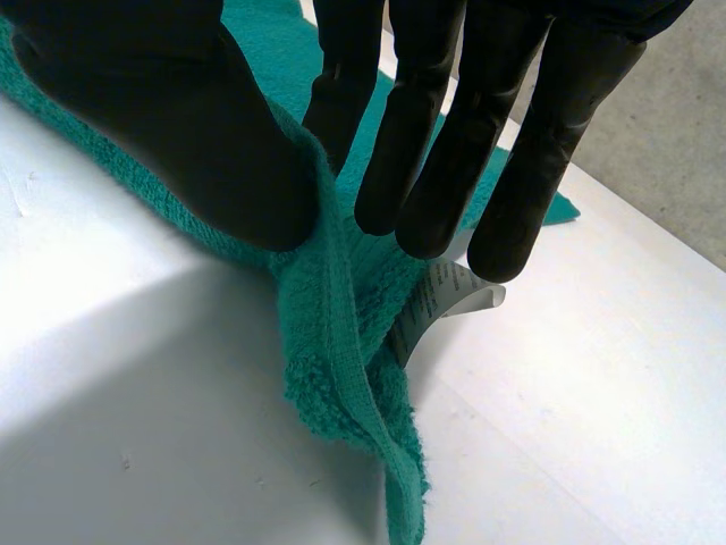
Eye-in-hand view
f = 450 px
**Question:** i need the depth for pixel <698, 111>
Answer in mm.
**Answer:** 528 millimeters

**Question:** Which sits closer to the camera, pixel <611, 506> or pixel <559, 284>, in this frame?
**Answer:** pixel <611, 506>

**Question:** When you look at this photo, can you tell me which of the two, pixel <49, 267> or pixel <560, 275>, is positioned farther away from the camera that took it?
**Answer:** pixel <560, 275>

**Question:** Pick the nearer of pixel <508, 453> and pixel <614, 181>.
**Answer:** pixel <508, 453>

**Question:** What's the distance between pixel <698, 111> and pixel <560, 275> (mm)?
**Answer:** 366 millimeters

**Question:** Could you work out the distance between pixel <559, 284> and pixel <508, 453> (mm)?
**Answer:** 169 millimeters

